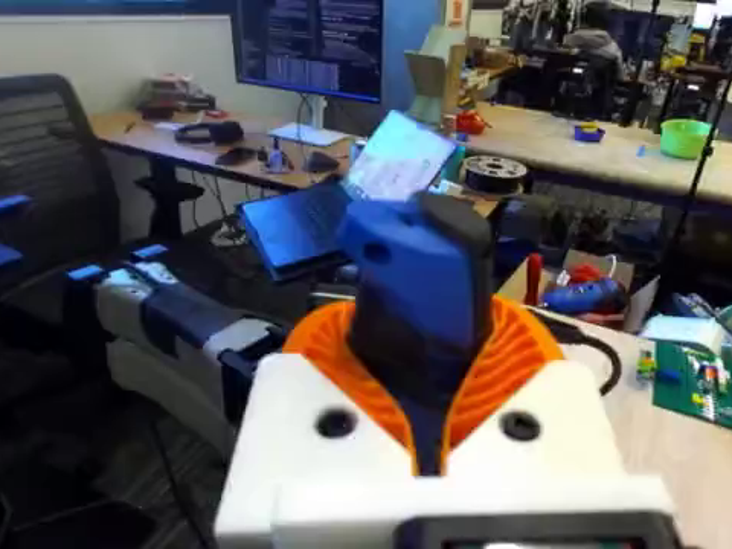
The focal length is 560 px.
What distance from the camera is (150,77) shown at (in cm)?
239.7

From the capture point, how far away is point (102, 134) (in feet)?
6.443

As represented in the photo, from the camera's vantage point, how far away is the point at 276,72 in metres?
1.994

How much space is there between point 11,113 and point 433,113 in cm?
147.8

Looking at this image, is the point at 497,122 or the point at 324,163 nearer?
the point at 324,163

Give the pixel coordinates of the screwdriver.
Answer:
(412, 290)

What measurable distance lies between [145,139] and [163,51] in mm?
706

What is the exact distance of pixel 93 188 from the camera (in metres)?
1.914

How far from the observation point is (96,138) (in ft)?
6.259

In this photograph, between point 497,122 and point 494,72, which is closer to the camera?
point 497,122

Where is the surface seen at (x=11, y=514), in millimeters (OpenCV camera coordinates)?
(-867, 591, 1453)

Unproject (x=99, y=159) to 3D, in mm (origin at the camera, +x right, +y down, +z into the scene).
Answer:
(-877, -383, 1920)

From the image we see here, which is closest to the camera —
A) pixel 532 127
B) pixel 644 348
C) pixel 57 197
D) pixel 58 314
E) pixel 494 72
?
pixel 644 348

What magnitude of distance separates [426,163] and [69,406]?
4.980ft

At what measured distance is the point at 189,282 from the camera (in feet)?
5.773

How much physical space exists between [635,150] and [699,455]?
6.128 ft

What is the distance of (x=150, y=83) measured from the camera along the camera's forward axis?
91.97 inches

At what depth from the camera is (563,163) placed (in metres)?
1.978
